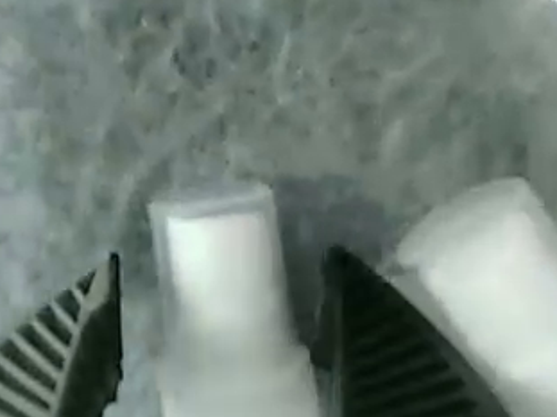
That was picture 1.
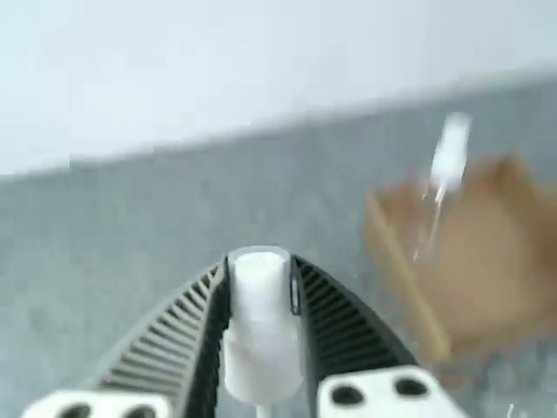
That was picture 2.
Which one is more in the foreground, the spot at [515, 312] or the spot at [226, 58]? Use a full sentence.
For the spot at [515, 312] versus the spot at [226, 58], closer to the camera is the spot at [515, 312].
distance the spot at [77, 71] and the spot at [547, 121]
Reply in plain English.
Straight-line distance, the spot at [77, 71] to the spot at [547, 121]: 558 millimeters.
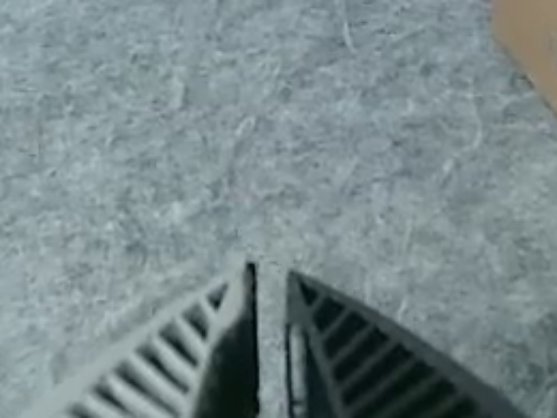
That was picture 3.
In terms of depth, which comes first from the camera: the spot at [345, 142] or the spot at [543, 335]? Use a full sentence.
Of the spot at [345, 142] and the spot at [543, 335], nearest the camera position is the spot at [543, 335].
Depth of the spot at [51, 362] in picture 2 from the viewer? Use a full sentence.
Along the camera's viewing axis, the spot at [51, 362] in picture 2 is 356 millimeters out.
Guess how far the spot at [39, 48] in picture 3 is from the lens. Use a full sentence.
The spot at [39, 48] in picture 3 appears at a camera distance of 382 millimeters.
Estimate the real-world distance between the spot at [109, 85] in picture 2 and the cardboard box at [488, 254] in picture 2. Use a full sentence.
The distance from the spot at [109, 85] in picture 2 to the cardboard box at [488, 254] in picture 2 is 441 millimeters.
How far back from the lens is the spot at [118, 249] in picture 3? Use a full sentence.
The spot at [118, 249] in picture 3 lies at roughly 313 millimeters from the camera.
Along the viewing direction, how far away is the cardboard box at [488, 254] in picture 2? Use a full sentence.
Measured from the camera, the cardboard box at [488, 254] in picture 2 is 385 millimeters away.
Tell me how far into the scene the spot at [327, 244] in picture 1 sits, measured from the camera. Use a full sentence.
By my estimate, the spot at [327, 244] in picture 1 is 128 millimeters from the camera.
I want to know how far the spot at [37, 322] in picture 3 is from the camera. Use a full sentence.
The range from the camera to the spot at [37, 322] in picture 3 is 305 millimeters.
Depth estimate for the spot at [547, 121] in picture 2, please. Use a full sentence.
The range from the camera to the spot at [547, 121] in picture 2 is 487 millimeters.
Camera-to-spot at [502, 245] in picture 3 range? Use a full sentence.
The spot at [502, 245] in picture 3 appears at a camera distance of 292 millimeters.
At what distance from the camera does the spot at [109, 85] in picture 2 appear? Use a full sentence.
The distance between the camera and the spot at [109, 85] in picture 2 comes out to 447 millimeters.
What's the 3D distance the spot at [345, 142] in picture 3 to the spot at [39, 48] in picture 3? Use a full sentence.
From the spot at [345, 142] in picture 3 to the spot at [39, 48] in picture 3 it is 134 millimeters.
